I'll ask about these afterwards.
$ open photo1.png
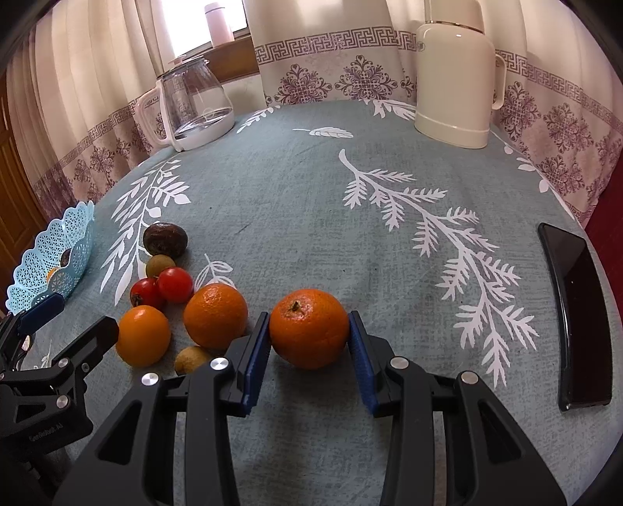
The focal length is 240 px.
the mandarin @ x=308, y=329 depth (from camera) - 99 millimetres
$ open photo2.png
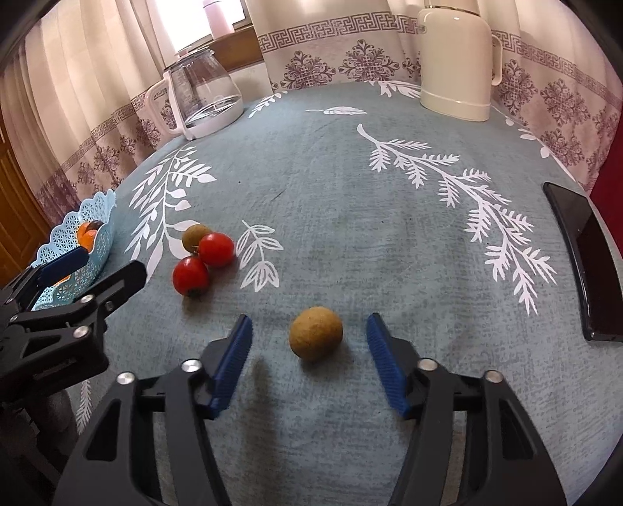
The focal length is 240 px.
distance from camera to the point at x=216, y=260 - 164 millimetres
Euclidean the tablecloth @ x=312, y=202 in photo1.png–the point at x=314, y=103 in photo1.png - 378 millimetres
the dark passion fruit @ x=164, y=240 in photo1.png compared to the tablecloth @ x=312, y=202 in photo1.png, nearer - the dark passion fruit
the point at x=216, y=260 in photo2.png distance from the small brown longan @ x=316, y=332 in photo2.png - 95 millimetres
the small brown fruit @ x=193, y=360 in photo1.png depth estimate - 109 millimetres
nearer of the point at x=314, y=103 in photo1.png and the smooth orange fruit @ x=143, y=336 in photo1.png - the smooth orange fruit @ x=143, y=336 in photo1.png
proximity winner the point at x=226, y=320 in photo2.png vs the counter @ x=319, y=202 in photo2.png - the point at x=226, y=320 in photo2.png
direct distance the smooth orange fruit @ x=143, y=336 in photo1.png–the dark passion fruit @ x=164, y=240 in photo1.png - 91 millimetres
